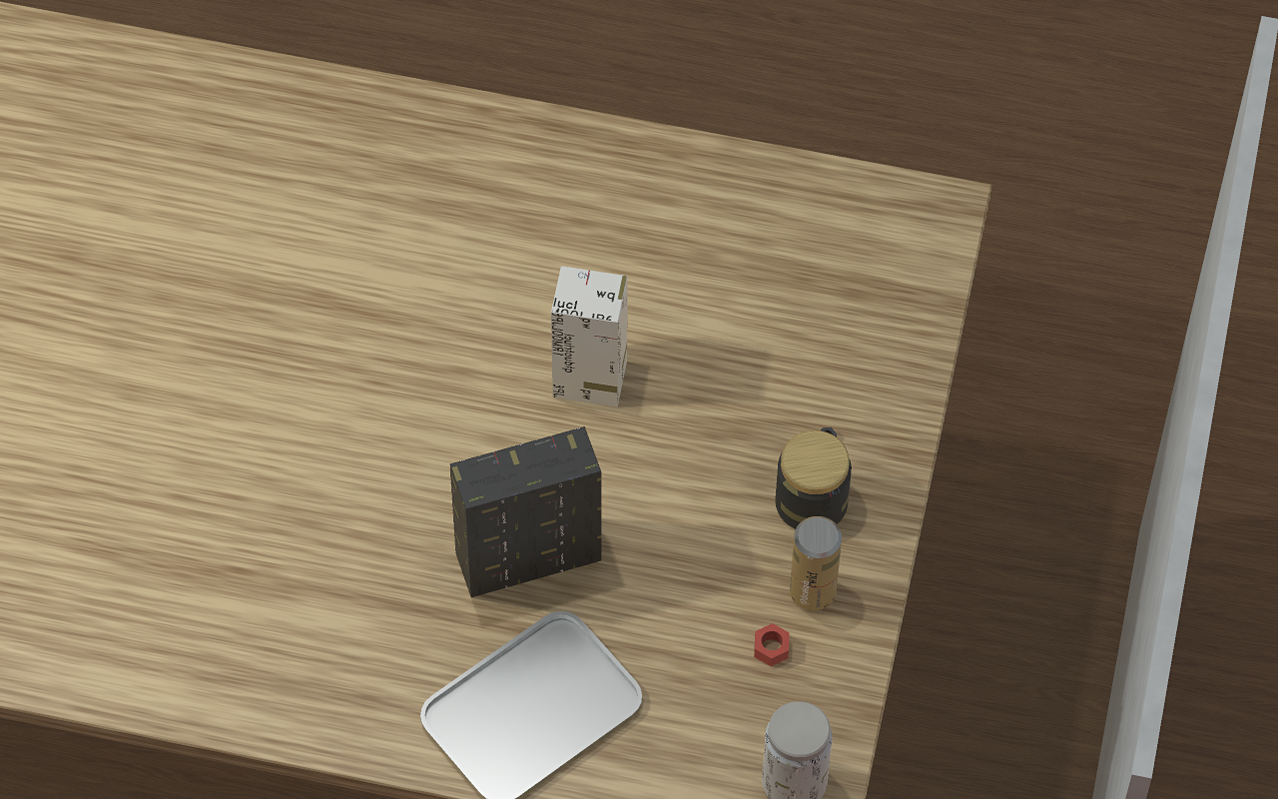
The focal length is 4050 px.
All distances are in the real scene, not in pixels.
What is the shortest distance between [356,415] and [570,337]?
288 millimetres

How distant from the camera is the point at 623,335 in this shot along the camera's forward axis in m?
4.652

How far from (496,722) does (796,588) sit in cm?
36.9

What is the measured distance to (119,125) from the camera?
4917mm

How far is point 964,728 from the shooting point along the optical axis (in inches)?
211.73

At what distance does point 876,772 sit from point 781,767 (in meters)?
0.989

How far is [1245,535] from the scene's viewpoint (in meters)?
5.529

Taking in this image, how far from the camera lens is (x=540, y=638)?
4562 millimetres

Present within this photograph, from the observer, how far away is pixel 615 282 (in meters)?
4.584

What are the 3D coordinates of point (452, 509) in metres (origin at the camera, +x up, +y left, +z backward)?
(-0.124, 0.209, -4.531)

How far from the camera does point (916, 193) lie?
487.5cm

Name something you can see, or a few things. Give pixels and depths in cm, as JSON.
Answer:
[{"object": "box", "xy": [526, 511], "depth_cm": 446.1}]

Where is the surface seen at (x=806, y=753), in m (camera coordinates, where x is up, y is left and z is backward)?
(-0.380, -0.180, -4.345)

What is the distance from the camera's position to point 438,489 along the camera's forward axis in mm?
4662

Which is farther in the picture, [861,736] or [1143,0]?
[1143,0]

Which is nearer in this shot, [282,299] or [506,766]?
[506,766]

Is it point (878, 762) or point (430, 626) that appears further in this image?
point (878, 762)

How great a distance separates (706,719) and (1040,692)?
1003mm
